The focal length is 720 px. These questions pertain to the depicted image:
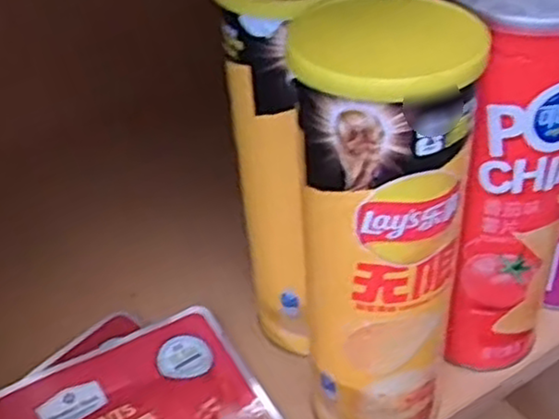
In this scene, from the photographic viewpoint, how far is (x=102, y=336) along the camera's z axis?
417 millimetres

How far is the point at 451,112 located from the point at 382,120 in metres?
0.025

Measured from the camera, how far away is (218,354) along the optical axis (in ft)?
1.275

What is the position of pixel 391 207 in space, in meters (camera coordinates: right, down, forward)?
(0.041, -0.001, 0.260)

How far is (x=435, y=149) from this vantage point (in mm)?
247

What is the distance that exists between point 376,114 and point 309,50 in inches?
1.30

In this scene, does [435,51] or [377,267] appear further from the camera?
[377,267]

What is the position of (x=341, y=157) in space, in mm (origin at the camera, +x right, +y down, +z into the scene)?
(22, -18, 252)

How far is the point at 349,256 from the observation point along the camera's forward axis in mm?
281

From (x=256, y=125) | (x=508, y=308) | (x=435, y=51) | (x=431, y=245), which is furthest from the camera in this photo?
(x=508, y=308)

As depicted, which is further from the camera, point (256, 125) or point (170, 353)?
point (170, 353)

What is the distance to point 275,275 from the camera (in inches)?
14.90

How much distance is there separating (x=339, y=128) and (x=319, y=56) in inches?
0.98

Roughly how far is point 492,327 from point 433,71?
0.186 m

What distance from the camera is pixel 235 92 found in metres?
0.325

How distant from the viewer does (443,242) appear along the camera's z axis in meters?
0.279

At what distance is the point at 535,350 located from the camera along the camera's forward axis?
39.6 cm

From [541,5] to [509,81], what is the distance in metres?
0.030

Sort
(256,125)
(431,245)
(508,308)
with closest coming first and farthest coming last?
(431,245), (256,125), (508,308)

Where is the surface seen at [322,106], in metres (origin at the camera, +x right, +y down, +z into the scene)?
(0.015, -0.035, 0.245)

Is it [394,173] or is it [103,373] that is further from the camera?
[103,373]

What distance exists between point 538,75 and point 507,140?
0.032 m

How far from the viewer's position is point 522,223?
1.066ft
